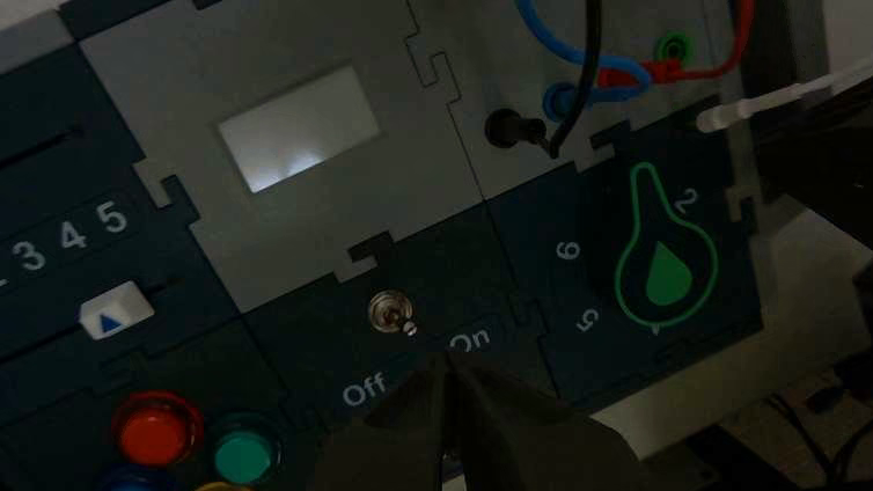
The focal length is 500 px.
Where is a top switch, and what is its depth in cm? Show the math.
Pixel: (389, 314)
Edges: (368, 312), (413, 312)
Apparent size = 413 - 368 = 45 px
Physical size: about 1.7 cm
Distance = focal length * physical size / apparent size = 500 * 1.7 / 45 = 18.9 cm
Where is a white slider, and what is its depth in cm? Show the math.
Pixel: (114, 310)
Edges: (104, 292), (123, 329)
Apparent size = sqrt((123 - 104)^2 + (329 - 292)^2) = 42 px
Physical size: about 1.4 cm
Distance = focal length * physical size / apparent size = 500 * 1.4 / 42 = 16.7 cm
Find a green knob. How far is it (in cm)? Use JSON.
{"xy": [667, 272], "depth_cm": 17.8}
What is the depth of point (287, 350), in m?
0.184
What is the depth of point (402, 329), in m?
0.189
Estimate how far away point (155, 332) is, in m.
0.174
